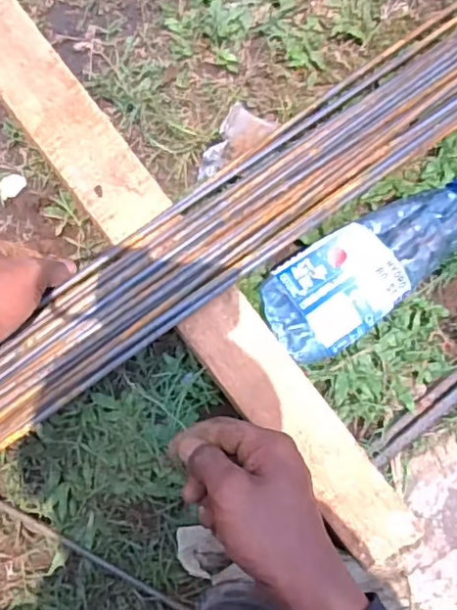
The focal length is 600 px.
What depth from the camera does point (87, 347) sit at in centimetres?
41.2

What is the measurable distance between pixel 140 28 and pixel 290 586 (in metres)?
0.431

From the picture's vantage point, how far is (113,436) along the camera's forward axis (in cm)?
45.8

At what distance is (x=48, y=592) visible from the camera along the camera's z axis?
441 mm

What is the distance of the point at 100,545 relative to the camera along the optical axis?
447mm

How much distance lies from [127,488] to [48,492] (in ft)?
0.190

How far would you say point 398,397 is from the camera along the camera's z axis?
48.8 cm

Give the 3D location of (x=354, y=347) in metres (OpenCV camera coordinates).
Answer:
(0.103, 0.034, 0.488)

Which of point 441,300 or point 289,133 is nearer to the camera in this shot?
point 289,133

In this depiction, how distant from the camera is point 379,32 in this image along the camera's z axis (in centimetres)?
51.7

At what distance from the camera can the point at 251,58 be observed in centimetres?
50.4

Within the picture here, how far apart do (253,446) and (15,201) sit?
26.8 cm

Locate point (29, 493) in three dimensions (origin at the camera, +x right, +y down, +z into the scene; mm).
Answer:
(-148, 141, 451)

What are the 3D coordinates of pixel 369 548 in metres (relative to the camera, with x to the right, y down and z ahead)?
(0.102, 0.177, 0.435)

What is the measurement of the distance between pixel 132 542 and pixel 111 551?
0.055 ft

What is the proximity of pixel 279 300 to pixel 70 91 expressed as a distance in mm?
221

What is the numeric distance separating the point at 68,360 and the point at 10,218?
139 millimetres

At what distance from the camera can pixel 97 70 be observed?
488 mm

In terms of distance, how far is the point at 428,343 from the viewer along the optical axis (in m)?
0.499

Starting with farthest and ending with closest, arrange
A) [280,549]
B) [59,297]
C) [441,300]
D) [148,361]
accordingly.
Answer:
[441,300] > [148,361] > [59,297] > [280,549]

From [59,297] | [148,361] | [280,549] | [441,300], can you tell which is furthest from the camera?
[441,300]

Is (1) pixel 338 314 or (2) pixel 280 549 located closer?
(2) pixel 280 549
